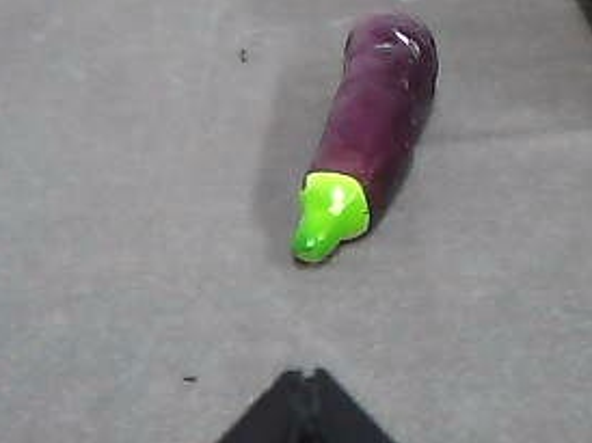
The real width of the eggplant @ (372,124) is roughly 3.9 centimeters.
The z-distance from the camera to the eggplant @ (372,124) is 38.7 centimeters.
